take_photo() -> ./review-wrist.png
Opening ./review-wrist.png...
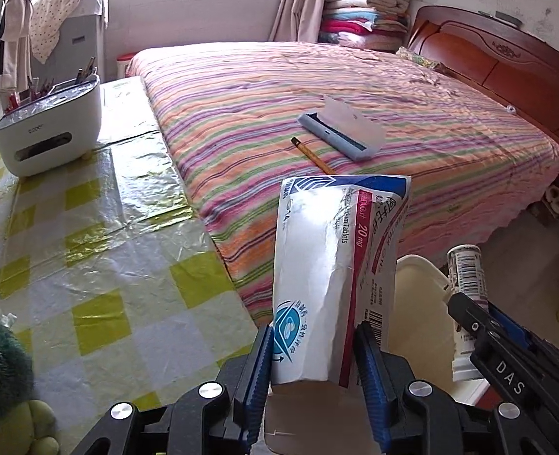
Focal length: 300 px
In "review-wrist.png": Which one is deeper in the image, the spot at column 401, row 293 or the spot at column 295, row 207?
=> The spot at column 401, row 293.
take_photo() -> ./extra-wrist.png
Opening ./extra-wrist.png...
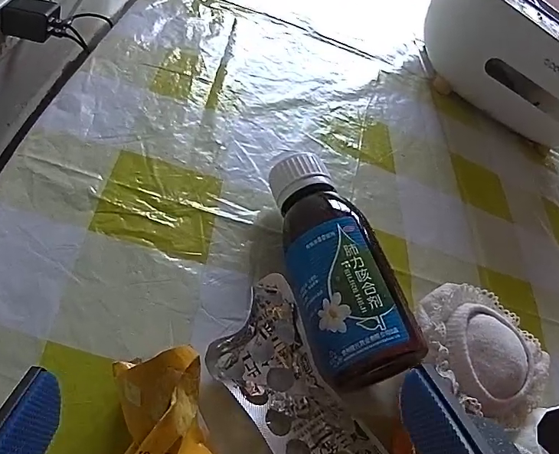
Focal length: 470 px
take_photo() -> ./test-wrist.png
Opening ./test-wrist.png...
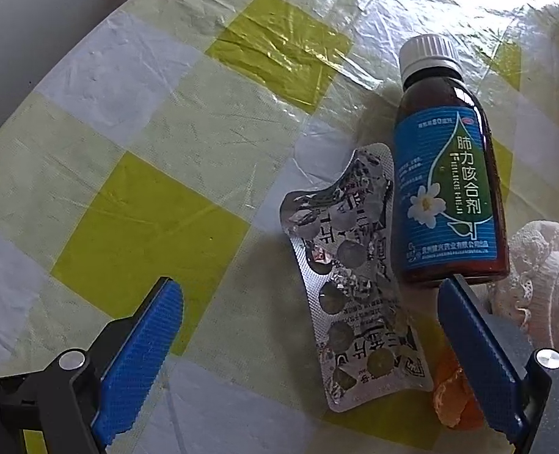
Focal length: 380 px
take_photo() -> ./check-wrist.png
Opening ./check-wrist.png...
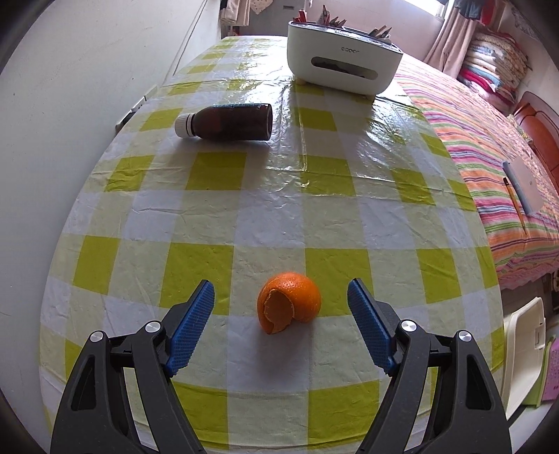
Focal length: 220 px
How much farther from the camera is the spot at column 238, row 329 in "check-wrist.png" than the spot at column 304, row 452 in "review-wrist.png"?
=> 3.8 centimetres.
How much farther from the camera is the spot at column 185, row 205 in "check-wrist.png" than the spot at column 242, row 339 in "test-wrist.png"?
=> 5.4 centimetres.
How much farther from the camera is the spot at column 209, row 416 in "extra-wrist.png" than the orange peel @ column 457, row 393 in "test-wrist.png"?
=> 4.7 centimetres.
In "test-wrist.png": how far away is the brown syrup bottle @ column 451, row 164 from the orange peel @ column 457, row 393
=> About 8.8 centimetres.
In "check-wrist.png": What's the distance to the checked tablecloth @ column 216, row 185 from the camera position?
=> About 19.8 centimetres.
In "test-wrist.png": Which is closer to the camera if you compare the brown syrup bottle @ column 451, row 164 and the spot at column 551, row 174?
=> The brown syrup bottle @ column 451, row 164.
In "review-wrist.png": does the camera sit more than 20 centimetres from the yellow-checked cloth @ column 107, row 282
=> Yes.
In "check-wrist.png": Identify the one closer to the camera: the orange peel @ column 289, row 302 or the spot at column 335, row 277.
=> The orange peel @ column 289, row 302.
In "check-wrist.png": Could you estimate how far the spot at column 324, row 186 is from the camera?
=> About 20.8 centimetres.
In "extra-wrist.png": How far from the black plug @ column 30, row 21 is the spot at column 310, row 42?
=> About 34.4 centimetres.
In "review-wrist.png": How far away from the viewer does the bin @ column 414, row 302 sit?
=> About 33.2 centimetres.
